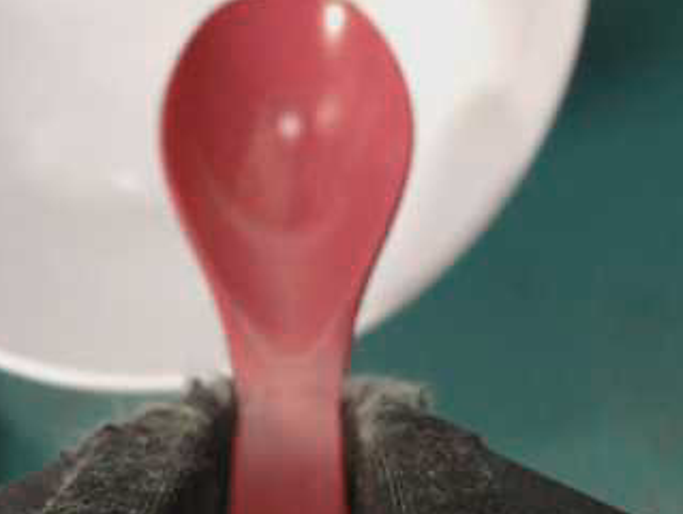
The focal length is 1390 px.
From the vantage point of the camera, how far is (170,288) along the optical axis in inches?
10.54

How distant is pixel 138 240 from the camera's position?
281 mm

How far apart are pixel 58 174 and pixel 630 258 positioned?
4.81 inches

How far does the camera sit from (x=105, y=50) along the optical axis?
0.301 metres

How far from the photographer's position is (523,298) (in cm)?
30.1

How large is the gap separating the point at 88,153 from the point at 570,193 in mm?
103

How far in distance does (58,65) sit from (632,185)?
125 mm

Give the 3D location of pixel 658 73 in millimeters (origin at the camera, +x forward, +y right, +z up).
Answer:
(302, 68, 39)

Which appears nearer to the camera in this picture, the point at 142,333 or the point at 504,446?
the point at 142,333

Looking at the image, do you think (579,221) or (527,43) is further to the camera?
(579,221)

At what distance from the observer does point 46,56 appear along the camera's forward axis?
29.9cm

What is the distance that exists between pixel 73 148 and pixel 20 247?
0.032 metres

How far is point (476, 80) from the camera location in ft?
0.870

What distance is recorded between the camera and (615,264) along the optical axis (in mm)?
299

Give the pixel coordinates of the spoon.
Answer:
[285,251]

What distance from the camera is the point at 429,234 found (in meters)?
0.248

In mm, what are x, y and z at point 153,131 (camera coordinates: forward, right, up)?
(297, -40, 27)

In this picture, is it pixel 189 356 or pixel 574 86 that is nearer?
pixel 189 356
